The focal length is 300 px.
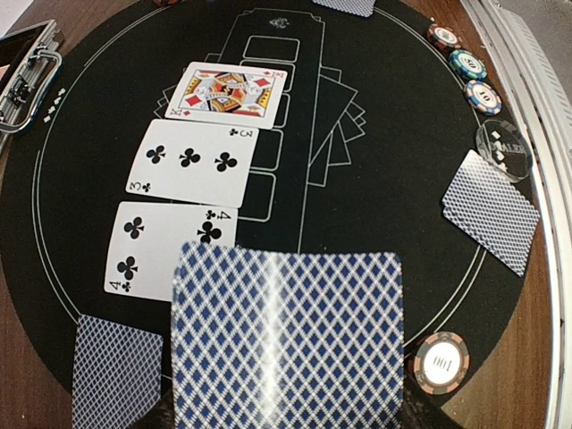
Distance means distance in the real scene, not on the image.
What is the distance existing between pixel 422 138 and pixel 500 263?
0.365 feet

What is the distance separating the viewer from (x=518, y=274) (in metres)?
0.180

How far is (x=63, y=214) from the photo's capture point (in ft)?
0.584

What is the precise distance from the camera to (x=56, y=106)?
20.8 cm

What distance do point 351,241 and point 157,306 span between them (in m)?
0.125

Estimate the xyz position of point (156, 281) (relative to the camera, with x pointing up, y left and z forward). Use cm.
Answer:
(-3.5, 8.4, 16.9)

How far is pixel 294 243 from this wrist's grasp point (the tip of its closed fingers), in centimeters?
9.7

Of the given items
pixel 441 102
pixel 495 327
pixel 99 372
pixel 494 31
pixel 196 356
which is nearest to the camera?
pixel 196 356

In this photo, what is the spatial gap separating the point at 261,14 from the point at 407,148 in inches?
7.73

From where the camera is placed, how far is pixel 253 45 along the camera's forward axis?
0.233m

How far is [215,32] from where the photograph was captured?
23.8 cm

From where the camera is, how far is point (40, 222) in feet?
0.574

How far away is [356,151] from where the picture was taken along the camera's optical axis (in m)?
0.203

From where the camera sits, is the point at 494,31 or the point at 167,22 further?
the point at 494,31

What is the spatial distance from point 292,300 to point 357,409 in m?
0.033

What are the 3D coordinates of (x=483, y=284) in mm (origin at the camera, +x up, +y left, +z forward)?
(-42, -131, 178)

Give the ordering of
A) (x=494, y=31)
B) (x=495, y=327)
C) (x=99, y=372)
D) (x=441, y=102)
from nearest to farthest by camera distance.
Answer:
(x=99, y=372) < (x=495, y=327) < (x=441, y=102) < (x=494, y=31)

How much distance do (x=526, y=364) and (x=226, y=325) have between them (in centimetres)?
23.0

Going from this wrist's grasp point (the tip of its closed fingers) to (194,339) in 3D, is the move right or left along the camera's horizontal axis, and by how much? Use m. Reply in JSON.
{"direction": "left", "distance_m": 0.024}

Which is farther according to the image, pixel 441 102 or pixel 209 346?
pixel 441 102

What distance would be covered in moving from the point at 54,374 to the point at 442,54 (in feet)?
1.409

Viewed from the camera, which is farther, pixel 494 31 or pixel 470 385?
pixel 494 31

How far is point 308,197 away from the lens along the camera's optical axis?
0.191 meters

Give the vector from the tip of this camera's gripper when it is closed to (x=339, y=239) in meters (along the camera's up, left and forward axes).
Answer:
(0.043, -0.027, 0.090)

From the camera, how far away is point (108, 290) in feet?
0.540

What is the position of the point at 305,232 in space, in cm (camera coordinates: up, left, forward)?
(-0.6, -0.7, 18.3)

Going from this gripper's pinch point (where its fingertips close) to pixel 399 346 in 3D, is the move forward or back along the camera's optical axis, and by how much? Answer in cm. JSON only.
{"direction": "back", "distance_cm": 2.1}
